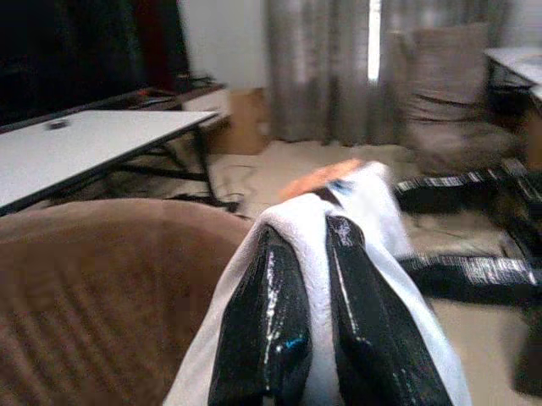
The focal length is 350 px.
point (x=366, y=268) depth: 2.8 inches.
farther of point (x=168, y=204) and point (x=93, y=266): Point (x=168, y=204).
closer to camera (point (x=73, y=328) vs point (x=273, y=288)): Point (x=273, y=288).
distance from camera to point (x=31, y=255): 20.3 inches.
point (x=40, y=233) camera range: 21.2 inches.
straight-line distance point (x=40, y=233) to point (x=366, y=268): 23.8 inches.
